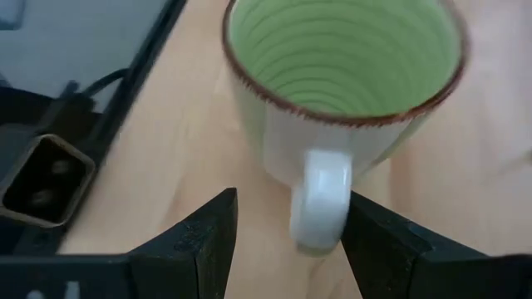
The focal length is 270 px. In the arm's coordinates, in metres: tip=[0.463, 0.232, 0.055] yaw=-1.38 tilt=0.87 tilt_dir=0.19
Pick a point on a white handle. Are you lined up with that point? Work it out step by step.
White handle: pixel (320, 199)
Where the gripper would land, going straight down: (280, 231)
Error right in the picture ≈ 0.006 m
Error up in the picture ≈ -0.010 m (as if seen from straight overhead; perspective puts the point's pixel above the landing spot)
Picture right, in the arm's axes = (cos(yaw), sin(yaw)) = (cos(-1.38), sin(-1.38)) = (0.190, -0.982)
Picture up, in the arm's axes = (-sin(yaw), cos(yaw)) = (0.982, 0.190)
Move = error right × picture right + error up × picture up = 0.006 × (0.190, -0.982) + (-0.010) × (0.982, 0.190) = (-0.009, -0.008) m
New position = tip + move = (0.463, 0.232) + (-0.009, -0.008) = (0.454, 0.224) m
Length of the move = √((-0.009)² + (-0.008)²) = 0.012 m
Lined up (within 0.02 m)? 0.012 < 0.02, so yes
